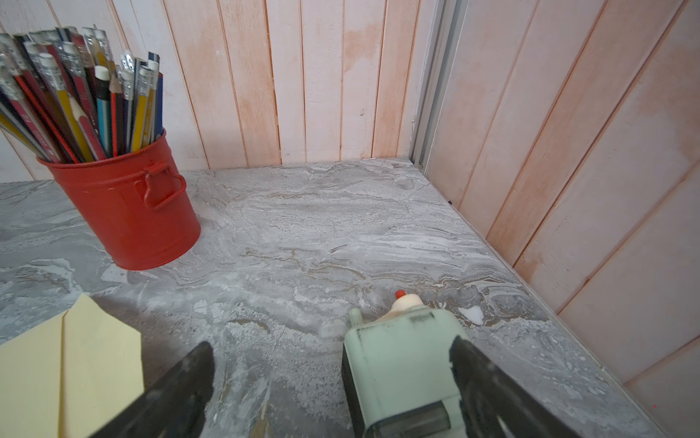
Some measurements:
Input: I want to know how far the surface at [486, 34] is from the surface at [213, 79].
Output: My estimate is 40.9 cm.
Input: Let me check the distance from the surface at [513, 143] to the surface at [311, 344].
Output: Around 32.9 cm.
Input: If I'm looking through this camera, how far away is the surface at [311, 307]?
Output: It's roughly 23.7 cm from the lens.
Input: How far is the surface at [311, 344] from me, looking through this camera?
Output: 20.9 cm.
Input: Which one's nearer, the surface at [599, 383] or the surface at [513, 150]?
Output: I'd say the surface at [599, 383].
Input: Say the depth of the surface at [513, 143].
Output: 31.2 cm or so.
